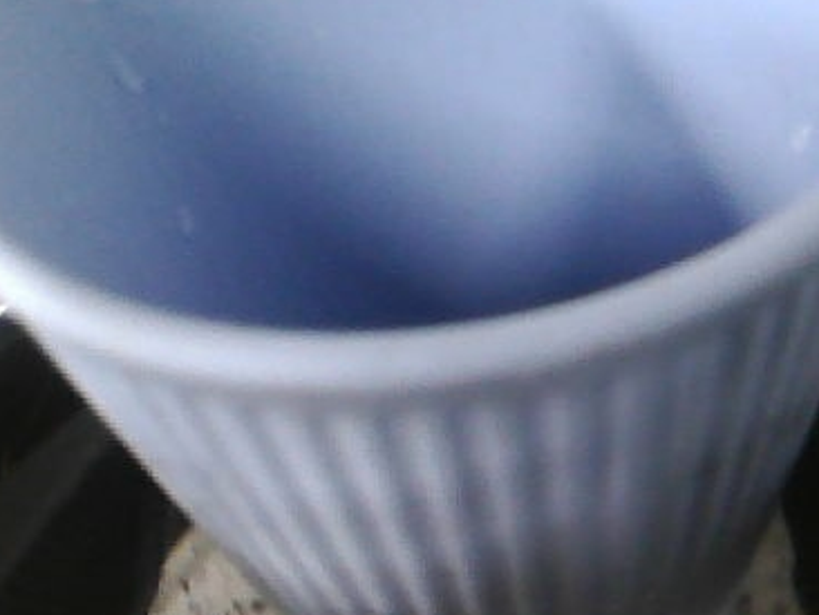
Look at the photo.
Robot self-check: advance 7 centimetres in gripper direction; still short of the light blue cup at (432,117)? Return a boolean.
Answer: False
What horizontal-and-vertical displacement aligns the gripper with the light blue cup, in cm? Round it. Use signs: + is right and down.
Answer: [-1, -3]
